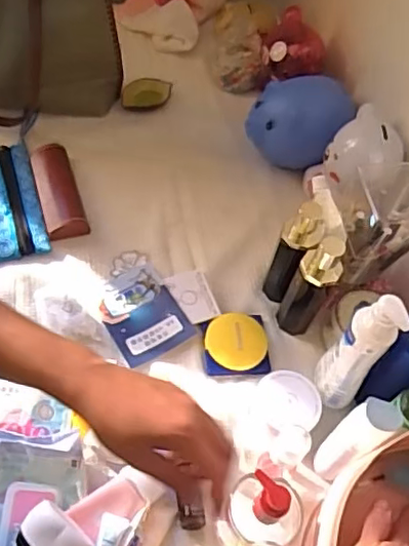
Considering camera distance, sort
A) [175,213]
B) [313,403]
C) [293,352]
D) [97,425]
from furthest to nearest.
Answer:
[175,213] > [293,352] > [313,403] > [97,425]

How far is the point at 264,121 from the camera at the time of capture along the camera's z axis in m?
0.920

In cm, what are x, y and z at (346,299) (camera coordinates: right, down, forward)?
(17.7, 3.2, 77.5)

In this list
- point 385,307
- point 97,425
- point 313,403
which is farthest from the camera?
point 313,403

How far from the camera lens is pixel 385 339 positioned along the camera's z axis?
635 mm

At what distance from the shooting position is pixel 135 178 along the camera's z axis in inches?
36.42

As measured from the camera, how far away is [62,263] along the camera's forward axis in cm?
82.3

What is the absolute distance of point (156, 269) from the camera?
827 millimetres

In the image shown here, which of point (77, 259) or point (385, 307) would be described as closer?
point (385, 307)

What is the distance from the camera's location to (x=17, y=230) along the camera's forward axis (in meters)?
0.834

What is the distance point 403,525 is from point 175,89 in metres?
0.777

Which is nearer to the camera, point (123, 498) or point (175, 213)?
point (123, 498)

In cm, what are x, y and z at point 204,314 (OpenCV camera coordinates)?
(0.0, 5.4, 79.7)

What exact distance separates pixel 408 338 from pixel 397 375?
0.140ft

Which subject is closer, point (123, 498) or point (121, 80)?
point (123, 498)

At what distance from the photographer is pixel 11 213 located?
84.2 cm

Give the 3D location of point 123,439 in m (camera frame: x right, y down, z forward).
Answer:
(-0.059, 0.120, 0.439)

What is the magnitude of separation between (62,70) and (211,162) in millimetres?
270

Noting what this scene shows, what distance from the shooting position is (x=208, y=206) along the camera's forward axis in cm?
91.7

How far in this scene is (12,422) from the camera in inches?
27.03

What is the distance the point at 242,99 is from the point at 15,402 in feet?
2.100

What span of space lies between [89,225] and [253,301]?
253 mm

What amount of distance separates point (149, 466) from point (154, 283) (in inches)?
15.41
